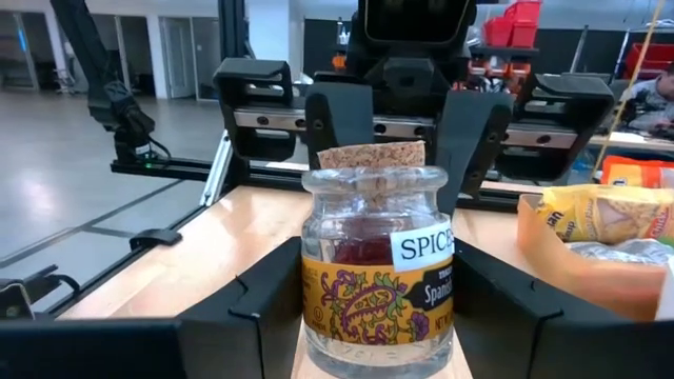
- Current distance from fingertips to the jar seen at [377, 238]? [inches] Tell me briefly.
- About 1.2 inches.
